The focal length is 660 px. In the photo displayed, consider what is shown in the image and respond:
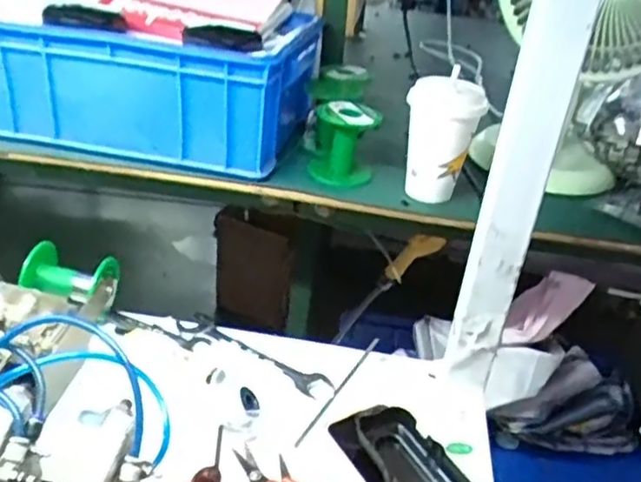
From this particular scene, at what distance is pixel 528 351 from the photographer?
91.5 centimetres

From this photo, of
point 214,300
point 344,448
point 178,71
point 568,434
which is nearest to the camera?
point 344,448

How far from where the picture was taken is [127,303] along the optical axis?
177.9 cm

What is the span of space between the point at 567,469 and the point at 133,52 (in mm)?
886

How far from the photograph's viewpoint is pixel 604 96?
2.498ft

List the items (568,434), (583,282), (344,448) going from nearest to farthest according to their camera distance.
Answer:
(344,448), (583,282), (568,434)

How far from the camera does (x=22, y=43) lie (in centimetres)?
65.4

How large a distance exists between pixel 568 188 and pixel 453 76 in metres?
0.223

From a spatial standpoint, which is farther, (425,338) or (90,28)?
(425,338)

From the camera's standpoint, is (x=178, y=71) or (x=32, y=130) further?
(x=32, y=130)

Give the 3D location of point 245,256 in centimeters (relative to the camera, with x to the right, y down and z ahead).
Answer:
(-18.1, 3.7, 158.6)

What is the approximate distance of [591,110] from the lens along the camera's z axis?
2.513 feet

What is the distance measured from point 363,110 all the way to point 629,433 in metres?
0.727

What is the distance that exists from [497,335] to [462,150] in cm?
18.5

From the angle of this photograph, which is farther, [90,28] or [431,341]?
[431,341]

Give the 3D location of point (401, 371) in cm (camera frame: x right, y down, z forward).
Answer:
(8.3, 13.3, 67.1)

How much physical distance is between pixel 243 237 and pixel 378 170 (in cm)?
82.7

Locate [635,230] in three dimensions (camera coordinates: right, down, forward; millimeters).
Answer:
(316, -10, 659)

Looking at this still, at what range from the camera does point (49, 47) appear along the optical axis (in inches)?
25.65

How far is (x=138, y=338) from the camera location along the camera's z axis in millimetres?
667

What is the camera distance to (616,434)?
1.041 metres

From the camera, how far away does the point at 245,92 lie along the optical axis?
0.623 meters

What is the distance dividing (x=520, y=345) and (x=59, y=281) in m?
0.611
